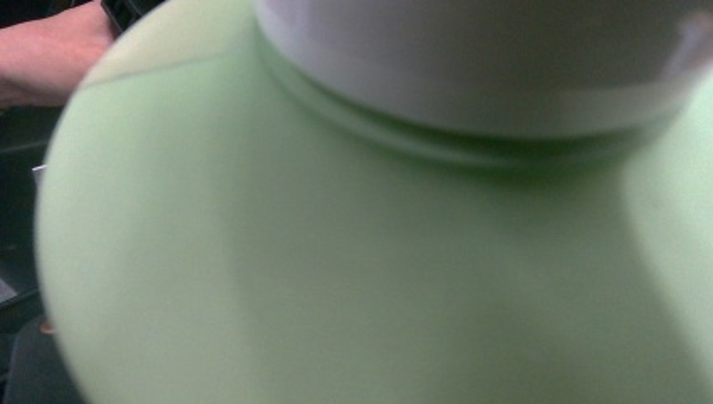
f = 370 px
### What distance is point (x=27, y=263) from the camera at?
Point (x=27, y=263) sits about 15.2 inches away.

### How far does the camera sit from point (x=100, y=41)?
The camera is 9.9 inches from point (x=100, y=41).

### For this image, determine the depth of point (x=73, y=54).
The depth is 9.8 inches.

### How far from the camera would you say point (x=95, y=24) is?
9.9 inches, roughly.

